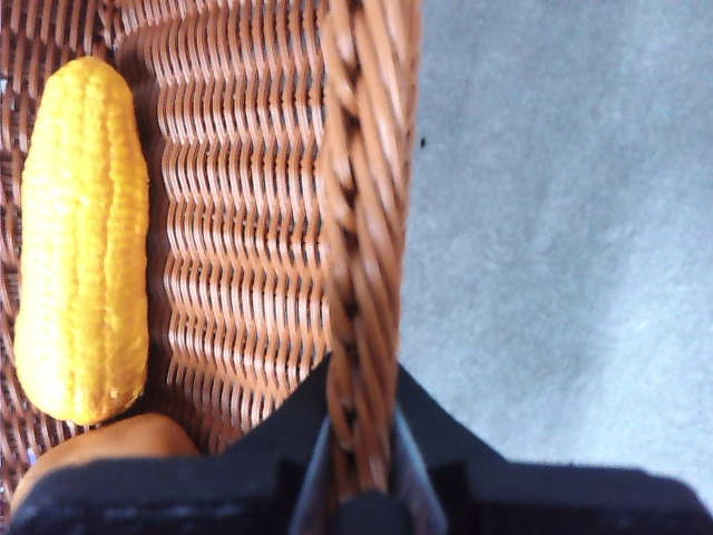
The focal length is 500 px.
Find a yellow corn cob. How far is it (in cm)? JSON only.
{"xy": [80, 241], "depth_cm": 19.0}
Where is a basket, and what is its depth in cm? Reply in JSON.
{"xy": [241, 222], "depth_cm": 18.6}
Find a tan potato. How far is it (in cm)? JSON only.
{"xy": [106, 439], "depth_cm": 19.8}
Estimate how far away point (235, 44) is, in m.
0.18
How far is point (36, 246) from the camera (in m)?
0.19
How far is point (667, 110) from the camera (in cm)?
20.6
